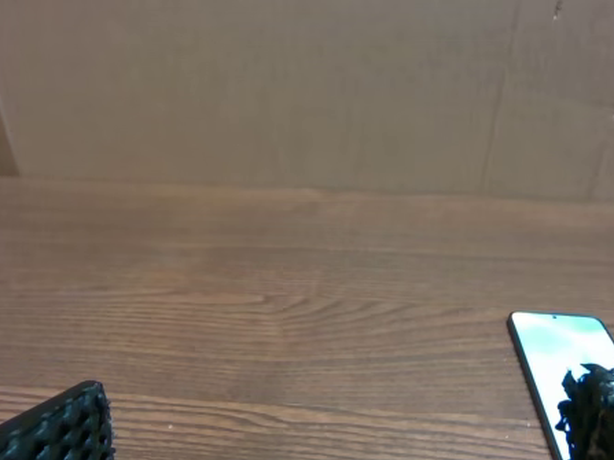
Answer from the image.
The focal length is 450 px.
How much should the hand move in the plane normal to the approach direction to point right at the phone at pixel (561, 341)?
0.182 metres to the right / 0.146 metres down
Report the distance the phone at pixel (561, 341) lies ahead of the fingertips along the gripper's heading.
about 0.209 metres
